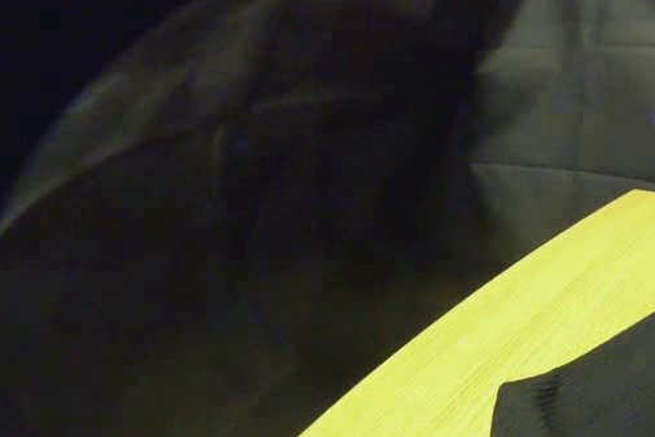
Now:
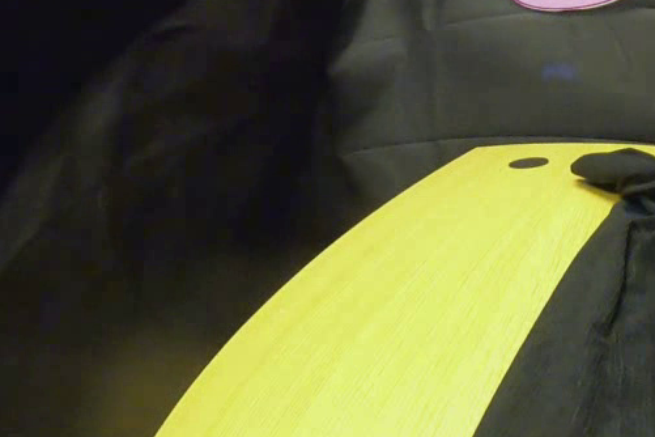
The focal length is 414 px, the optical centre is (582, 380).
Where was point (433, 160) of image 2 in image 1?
[573, 191]
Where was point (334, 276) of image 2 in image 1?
[530, 313]
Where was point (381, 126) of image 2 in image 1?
[522, 144]
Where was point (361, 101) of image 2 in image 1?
[503, 111]
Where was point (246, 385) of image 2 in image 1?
out of view
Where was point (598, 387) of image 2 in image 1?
out of view
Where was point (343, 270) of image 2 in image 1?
[541, 307]
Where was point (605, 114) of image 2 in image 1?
out of view
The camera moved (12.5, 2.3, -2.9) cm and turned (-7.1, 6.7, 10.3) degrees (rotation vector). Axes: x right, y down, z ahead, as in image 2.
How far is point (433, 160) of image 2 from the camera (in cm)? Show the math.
Same point in image 1: (573, 191)
Lens distortion: too large to triangulate
Estimated depth: about 72.0 cm
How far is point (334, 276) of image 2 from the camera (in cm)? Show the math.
Same point in image 1: (530, 313)
Lens distortion: too large to triangulate
Estimated depth: about 28.3 cm
